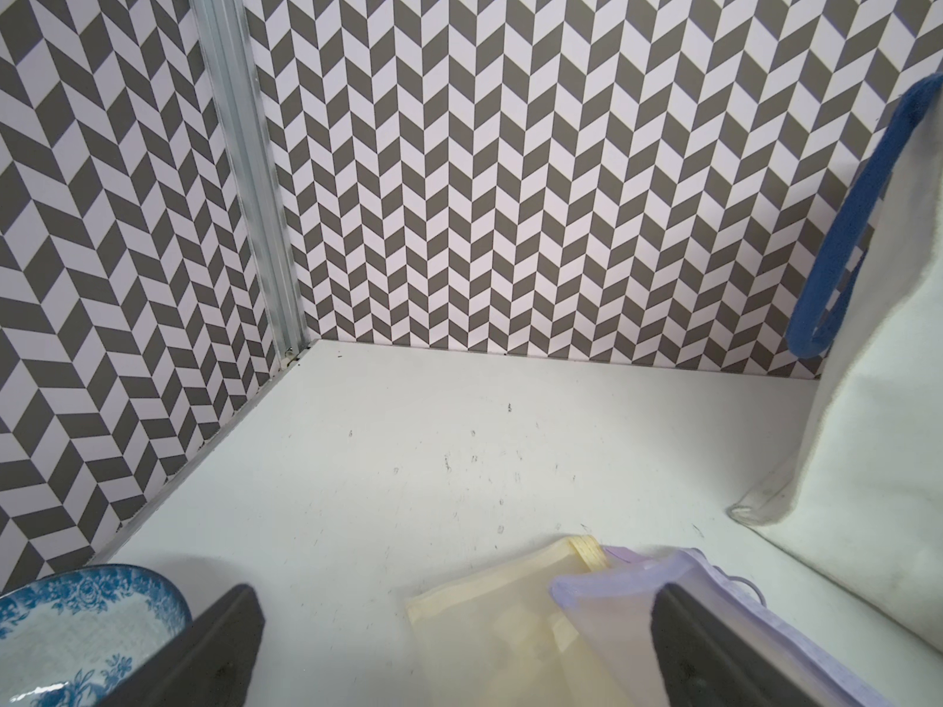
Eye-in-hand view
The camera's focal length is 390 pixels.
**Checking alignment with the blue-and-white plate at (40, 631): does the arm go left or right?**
Confirmed: left.

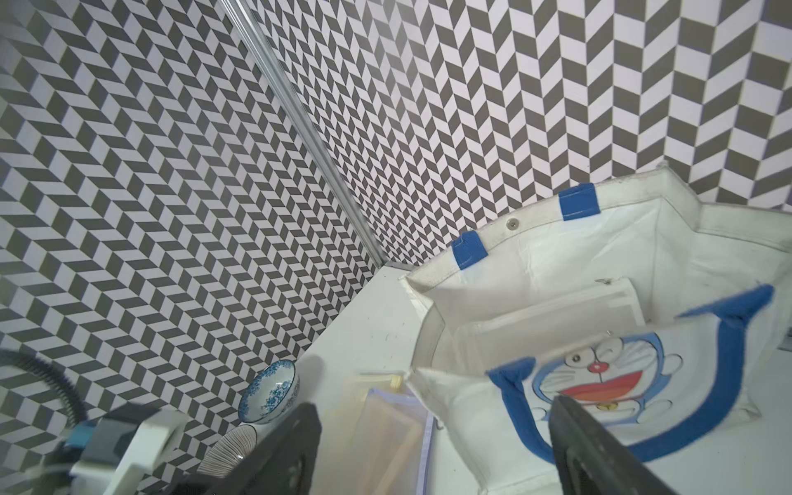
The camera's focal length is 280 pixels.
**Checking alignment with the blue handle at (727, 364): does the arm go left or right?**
Confirmed: right.

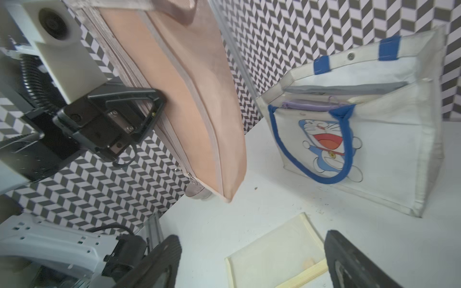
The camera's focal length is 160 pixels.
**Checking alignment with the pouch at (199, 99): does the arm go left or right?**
Confirmed: left.

